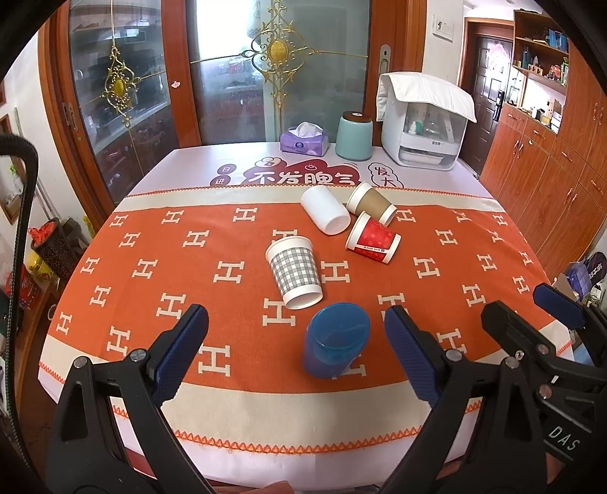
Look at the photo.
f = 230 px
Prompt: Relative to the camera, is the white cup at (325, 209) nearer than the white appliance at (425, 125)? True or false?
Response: True.

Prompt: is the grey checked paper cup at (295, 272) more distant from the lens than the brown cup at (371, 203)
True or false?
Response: False.

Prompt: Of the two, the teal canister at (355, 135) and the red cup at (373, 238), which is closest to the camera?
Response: The red cup.

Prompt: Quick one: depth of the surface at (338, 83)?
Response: Roughly 811 millimeters.

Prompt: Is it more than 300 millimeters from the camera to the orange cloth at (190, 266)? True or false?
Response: True.

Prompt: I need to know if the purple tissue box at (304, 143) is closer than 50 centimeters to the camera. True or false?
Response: False.

